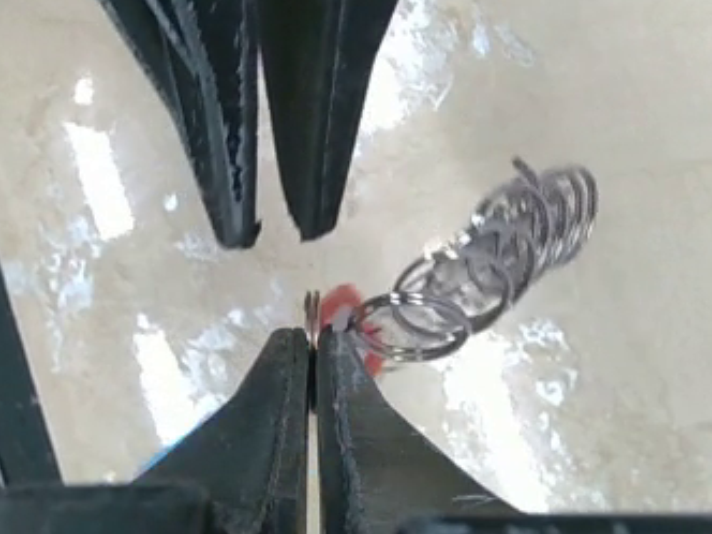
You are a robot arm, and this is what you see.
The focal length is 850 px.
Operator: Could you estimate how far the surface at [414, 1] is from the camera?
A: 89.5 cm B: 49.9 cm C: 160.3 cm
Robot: B: 49.9 cm
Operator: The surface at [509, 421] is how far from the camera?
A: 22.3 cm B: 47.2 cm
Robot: B: 47.2 cm
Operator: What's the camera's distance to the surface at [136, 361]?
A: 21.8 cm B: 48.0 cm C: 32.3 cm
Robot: B: 48.0 cm
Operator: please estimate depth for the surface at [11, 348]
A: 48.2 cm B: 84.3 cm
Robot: A: 48.2 cm
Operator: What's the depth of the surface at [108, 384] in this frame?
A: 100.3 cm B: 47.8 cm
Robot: B: 47.8 cm
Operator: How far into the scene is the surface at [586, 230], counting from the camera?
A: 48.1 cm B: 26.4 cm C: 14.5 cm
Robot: A: 48.1 cm
